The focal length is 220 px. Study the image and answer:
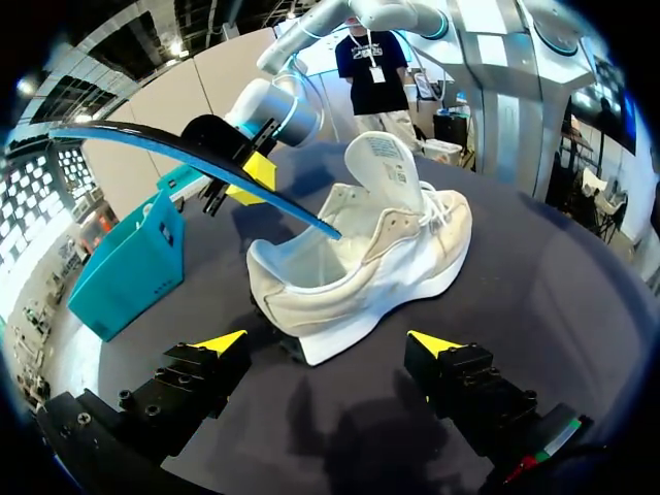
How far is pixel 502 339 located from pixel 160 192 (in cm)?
76.8

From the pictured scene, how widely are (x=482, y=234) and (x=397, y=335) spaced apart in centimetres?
20.2

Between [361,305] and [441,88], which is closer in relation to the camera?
[361,305]

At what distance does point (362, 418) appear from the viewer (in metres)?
0.147

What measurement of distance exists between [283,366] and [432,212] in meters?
0.217

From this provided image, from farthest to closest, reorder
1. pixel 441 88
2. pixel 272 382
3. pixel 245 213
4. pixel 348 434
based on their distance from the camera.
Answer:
1. pixel 441 88
2. pixel 245 213
3. pixel 272 382
4. pixel 348 434

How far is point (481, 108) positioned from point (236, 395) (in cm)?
94.9

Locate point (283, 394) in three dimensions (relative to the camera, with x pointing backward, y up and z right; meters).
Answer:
(-0.178, -0.139, -0.044)

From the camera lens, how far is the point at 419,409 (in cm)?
13.9

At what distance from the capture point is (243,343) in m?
0.089

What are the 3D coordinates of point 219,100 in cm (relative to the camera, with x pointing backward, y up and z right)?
(-150.4, 144.1, -103.4)

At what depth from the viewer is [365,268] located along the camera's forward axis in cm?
15.8

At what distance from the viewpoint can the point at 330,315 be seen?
6.50 inches

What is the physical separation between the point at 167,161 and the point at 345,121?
1.890 meters

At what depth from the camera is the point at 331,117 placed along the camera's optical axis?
1895 mm

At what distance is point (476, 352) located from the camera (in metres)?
0.068

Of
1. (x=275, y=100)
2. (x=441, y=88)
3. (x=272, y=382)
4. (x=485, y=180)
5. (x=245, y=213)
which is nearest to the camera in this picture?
(x=272, y=382)

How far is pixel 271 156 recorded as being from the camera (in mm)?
891

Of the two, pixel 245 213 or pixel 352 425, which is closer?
pixel 352 425

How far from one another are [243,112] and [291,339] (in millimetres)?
363

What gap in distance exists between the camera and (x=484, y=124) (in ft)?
1.692

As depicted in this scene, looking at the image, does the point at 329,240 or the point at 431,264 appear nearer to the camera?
the point at 431,264

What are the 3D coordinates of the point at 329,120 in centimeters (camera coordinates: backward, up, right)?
(-191.7, 133.7, 1.2)
